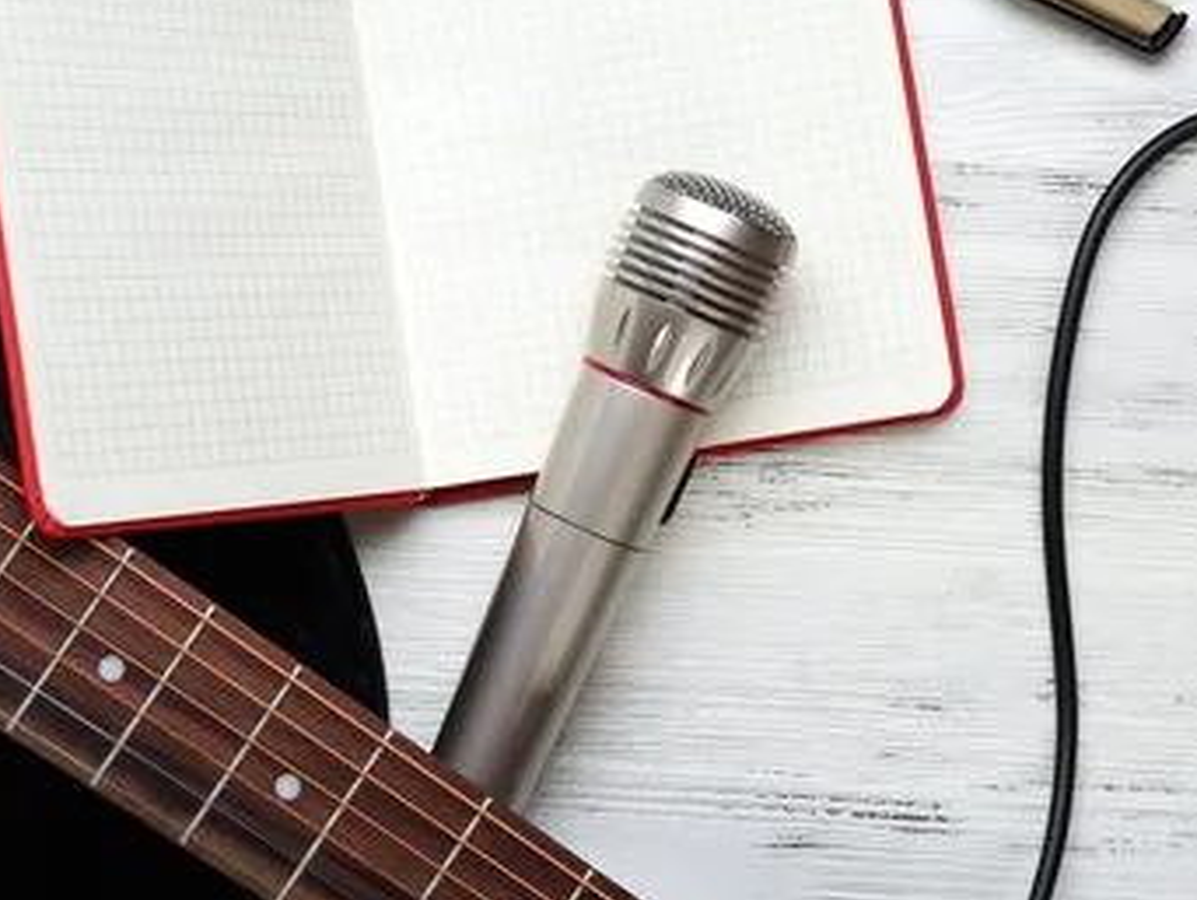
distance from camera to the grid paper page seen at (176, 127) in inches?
It's roughly 26.9 inches from the lens.

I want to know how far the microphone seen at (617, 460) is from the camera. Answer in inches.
Around 26.7 inches.

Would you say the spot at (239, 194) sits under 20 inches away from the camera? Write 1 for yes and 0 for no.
0

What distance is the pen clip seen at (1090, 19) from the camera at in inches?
Roughly 28.9 inches from the viewpoint.

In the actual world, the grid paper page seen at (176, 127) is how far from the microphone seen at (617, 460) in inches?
Roughly 5.5 inches in a straight line.

